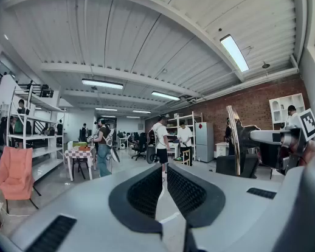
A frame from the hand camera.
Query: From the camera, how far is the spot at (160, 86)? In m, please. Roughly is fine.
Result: Roughly 2.76 m from the viewpoint.
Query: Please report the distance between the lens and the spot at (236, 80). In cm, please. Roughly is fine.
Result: 231 cm, roughly.
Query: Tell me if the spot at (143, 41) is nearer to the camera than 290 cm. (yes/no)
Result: Yes.
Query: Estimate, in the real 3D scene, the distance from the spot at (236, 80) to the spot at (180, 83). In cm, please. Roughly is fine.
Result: roughly 209 cm
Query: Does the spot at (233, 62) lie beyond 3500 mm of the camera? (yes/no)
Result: No.
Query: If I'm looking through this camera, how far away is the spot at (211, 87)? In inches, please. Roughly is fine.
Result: 119 in.
